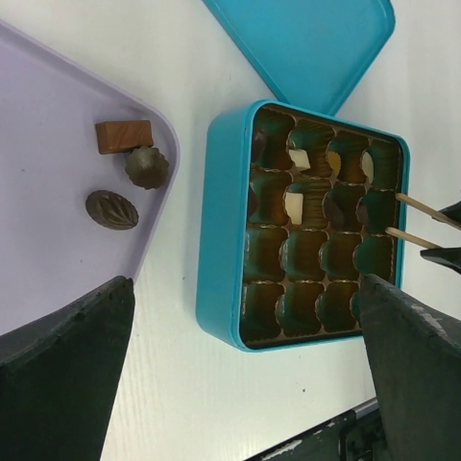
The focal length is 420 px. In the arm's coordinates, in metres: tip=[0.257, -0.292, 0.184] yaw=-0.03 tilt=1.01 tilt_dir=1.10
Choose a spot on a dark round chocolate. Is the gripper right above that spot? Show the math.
Dark round chocolate: pixel (112, 211)
Where the gripper would land: (109, 257)
Gap right in the image ≈ -0.002 m
Gap up in the image ≈ 0.032 m
Image right, in the arm's axes = (cos(yaw), sin(yaw)) = (cos(-0.03), sin(-0.03)) = (1.000, -0.030)
Image up, in the arm's axes = (-sin(yaw), cos(yaw)) = (0.030, 1.000)
Move = gap right · image right + gap up · image up = -0.002 · (1.000, -0.030) + 0.032 · (0.030, 1.000) = (-0.001, 0.032) m
New position = tip + move = (0.257, -0.292) + (-0.001, 0.032) = (0.256, -0.260) m
Distance to move = √((-0.001)² + 0.032²) = 0.032 m
Lined up (within 0.02 m)? 0.032 ≥ 0.02, so no
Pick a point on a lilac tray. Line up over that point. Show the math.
Lilac tray: pixel (18, 254)
Where the gripper would land: (109, 257)
Gap right in the image ≈ -0.056 m
Gap up in the image ≈ 0.004 m
Image right, in the arm's axes = (cos(yaw), sin(yaw)) = (cos(-0.03), sin(-0.03)) = (1.000, -0.030)
Image up, in the arm's axes = (-sin(yaw), cos(yaw)) = (0.030, 1.000)
Move = gap right · image right + gap up · image up = -0.056 · (1.000, -0.030) + 0.004 · (0.030, 1.000) = (-0.056, 0.006) m
New position = tip + move = (0.257, -0.292) + (-0.056, 0.006) = (0.201, -0.286) m
Distance to move = √((-0.056)² + 0.006²) = 0.056 m
Already lined up (within 0.02 m)? 0.056 ≥ 0.02, so no
